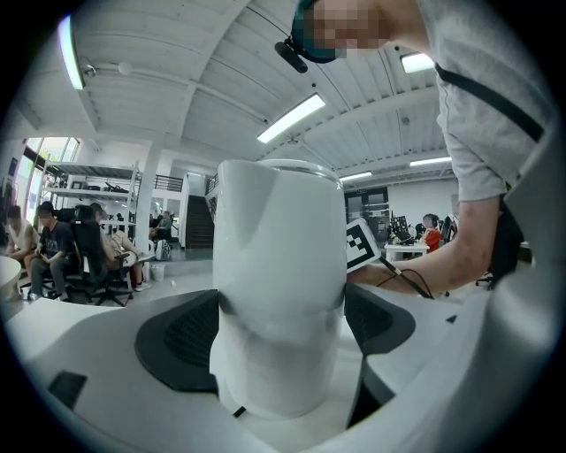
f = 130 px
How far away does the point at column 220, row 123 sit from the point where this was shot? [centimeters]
That's 177.0 cm.
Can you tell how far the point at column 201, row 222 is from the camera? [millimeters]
It's 4790 mm away.
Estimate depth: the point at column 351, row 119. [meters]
The depth is 1.501 m.
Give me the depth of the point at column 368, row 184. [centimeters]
The point at column 368, row 184 sits about 388.7 cm away.
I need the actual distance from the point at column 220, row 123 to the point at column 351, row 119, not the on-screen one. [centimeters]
Just about 206.9 cm.
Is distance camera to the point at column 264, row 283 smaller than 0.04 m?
Nope.
